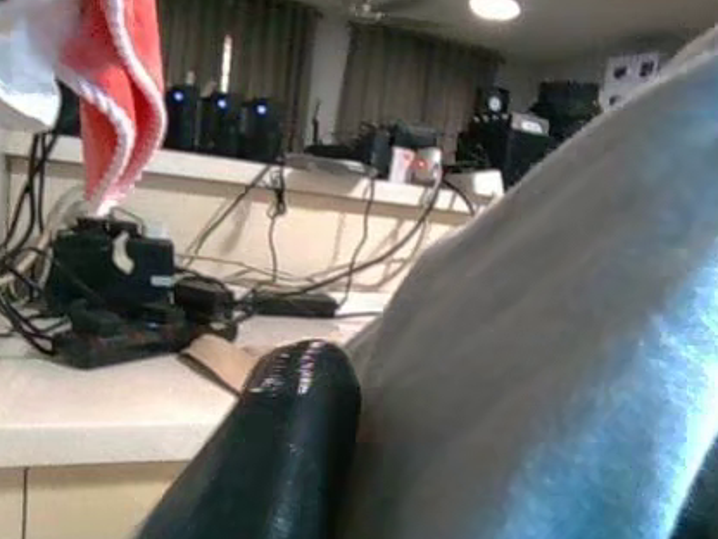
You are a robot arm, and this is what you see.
Operator: Hey, which is nearer the camera, the point at x=244, y=206 or the cloth @ x=592, y=408? If something is missing from the image, reply "n/a".
Robot: cloth @ x=592, y=408
Operator: Please determine how far apart the point at x=11, y=524 and the point at x=157, y=94 are. In mm, please. No need to be exact. Leave out the unit.
Robot: 358
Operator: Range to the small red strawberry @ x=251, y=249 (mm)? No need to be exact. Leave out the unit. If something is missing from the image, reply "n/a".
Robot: n/a
